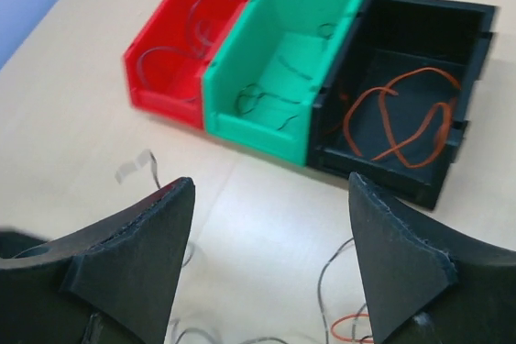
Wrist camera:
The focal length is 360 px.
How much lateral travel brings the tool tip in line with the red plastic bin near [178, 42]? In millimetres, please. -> It comes to 129 mm to the left.
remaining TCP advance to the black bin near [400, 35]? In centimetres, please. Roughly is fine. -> 24 cm ahead.
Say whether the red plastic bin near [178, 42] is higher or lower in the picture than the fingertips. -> The red plastic bin near [178, 42] is higher in the picture.
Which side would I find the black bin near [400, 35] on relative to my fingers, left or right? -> Should be right.
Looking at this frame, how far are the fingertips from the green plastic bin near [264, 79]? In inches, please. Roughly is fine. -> Approximately 12 in.
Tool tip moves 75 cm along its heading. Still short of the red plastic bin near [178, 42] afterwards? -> no
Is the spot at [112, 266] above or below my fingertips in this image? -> The spot at [112, 266] appears below the fingertips in the image.
